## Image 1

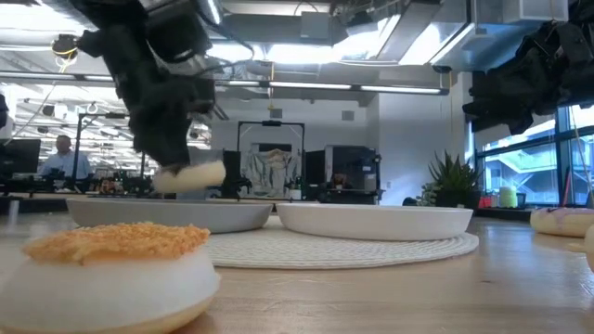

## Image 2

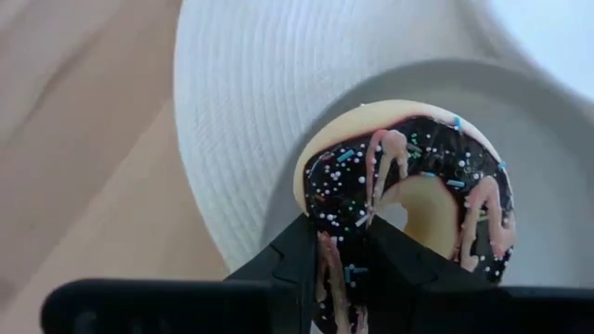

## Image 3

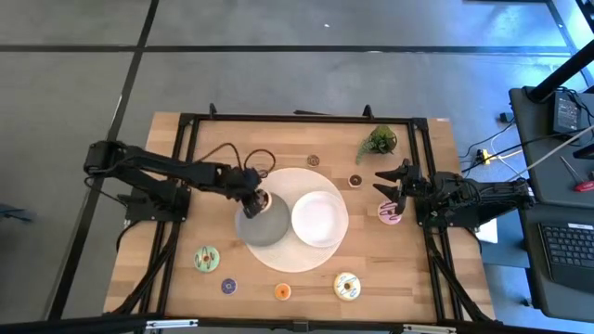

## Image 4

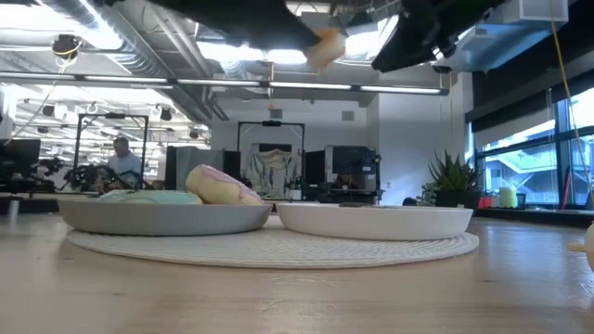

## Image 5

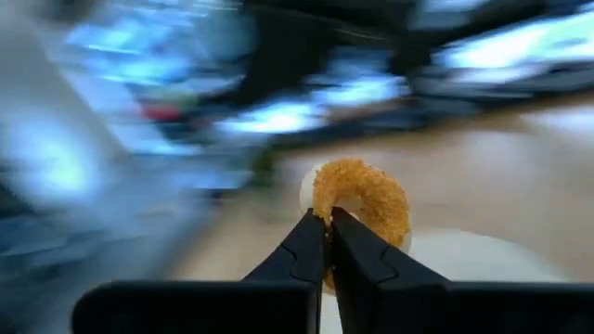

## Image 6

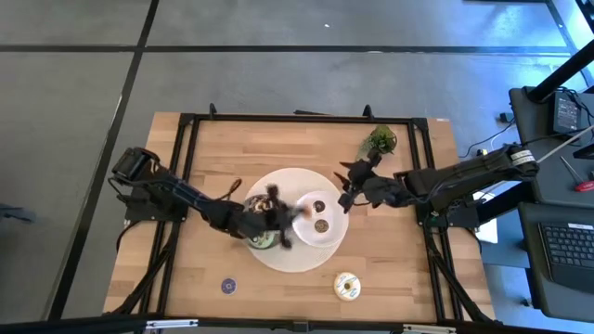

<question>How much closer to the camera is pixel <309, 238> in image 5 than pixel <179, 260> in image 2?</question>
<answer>2.4in</answer>
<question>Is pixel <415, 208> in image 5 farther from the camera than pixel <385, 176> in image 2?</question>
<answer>yes</answer>
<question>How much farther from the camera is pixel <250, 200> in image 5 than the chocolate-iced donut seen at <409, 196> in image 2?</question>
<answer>16.6in</answer>
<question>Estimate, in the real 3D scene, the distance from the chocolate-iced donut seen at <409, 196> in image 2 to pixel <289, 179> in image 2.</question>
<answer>2.8in</answer>
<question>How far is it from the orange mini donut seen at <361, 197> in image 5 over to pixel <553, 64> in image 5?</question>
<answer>20.4in</answer>
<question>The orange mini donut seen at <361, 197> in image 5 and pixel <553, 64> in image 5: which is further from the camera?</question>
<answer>pixel <553, 64> in image 5</answer>
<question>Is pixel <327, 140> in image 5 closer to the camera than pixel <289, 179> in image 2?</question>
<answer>no</answer>
